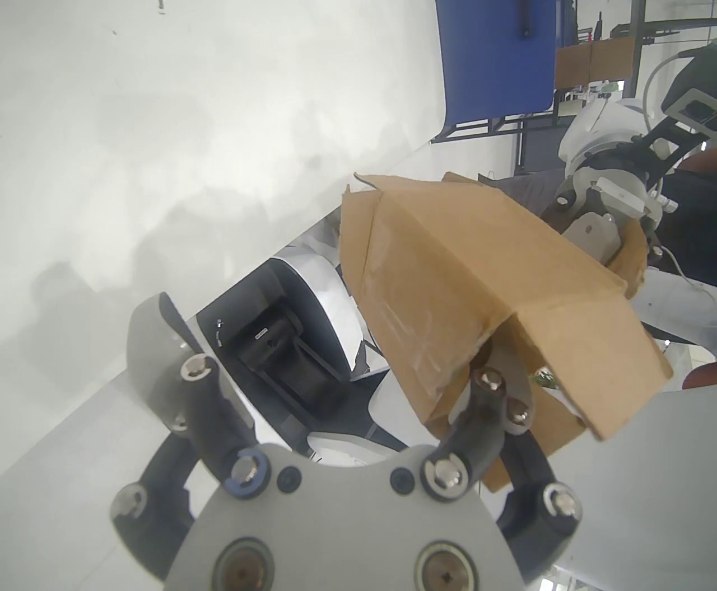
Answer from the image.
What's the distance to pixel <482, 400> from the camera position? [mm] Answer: 80 millimeters
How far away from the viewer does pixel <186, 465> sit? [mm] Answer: 78 millimeters
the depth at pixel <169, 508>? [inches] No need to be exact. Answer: 3 inches
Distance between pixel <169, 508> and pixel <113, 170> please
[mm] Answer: 208 millimeters
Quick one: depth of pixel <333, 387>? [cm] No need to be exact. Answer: 75 centimeters
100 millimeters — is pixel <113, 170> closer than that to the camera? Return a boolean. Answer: false
